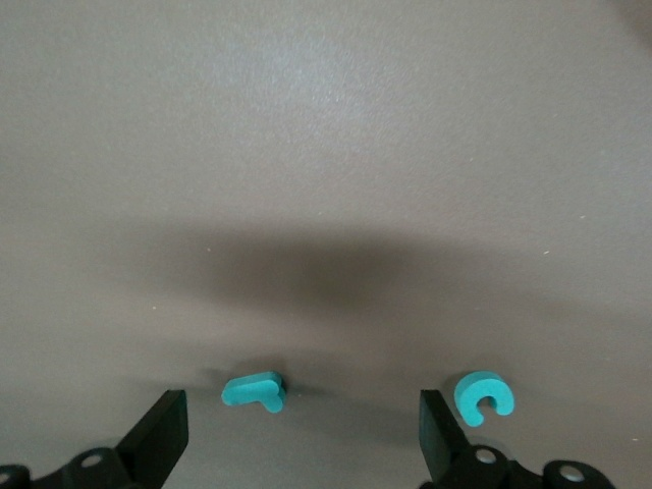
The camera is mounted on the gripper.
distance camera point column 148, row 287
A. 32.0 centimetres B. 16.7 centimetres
B

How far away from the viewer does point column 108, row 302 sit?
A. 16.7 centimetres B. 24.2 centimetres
A

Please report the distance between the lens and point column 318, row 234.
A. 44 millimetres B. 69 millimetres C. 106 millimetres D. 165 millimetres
D

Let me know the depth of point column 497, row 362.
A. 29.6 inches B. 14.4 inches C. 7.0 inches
C

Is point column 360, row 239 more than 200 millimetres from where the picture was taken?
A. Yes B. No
B

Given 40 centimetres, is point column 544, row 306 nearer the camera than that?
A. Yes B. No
A

